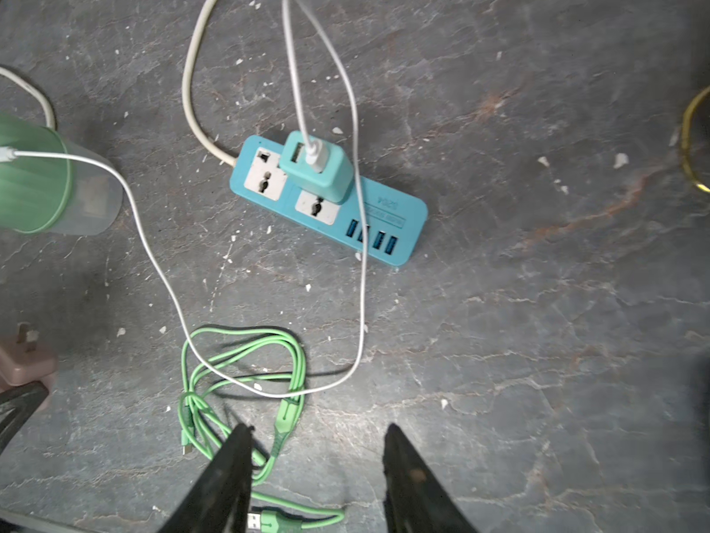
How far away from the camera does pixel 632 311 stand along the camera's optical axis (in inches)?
9.22

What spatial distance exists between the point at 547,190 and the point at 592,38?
0.357 ft

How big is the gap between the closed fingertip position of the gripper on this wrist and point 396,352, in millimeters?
162

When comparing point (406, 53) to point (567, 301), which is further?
point (406, 53)

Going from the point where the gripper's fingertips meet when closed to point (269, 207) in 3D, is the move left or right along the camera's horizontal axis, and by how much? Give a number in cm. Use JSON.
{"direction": "left", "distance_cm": 6.0}

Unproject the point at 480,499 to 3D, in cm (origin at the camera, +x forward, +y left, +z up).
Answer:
(23.9, -9.4, -16.5)

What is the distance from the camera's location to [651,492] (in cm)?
22.8

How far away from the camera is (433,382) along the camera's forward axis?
246 mm

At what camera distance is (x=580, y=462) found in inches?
9.19

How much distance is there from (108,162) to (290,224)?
21.2 centimetres

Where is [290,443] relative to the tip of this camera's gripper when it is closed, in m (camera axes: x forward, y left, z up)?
(0.164, 0.047, -0.095)

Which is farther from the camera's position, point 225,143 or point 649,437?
point 225,143

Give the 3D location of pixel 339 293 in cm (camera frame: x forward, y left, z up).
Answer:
(25.8, 1.5, -2.2)

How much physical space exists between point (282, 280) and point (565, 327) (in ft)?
0.729

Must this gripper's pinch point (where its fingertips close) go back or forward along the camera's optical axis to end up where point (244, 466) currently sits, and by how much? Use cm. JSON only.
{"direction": "back", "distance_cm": 2.2}

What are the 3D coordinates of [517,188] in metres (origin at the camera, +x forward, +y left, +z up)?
(0.246, -0.122, 0.056)

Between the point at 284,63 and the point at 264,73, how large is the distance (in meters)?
0.022

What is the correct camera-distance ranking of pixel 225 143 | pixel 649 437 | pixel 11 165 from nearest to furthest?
pixel 11 165 → pixel 649 437 → pixel 225 143

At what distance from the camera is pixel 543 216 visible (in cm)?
24.3

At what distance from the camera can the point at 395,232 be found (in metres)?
0.223

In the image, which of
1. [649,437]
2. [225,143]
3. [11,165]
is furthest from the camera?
[225,143]

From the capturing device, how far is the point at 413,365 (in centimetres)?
24.8

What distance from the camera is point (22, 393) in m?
0.180

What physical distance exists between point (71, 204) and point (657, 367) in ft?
1.545

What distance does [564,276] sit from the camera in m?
0.240

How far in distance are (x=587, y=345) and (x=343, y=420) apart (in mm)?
190
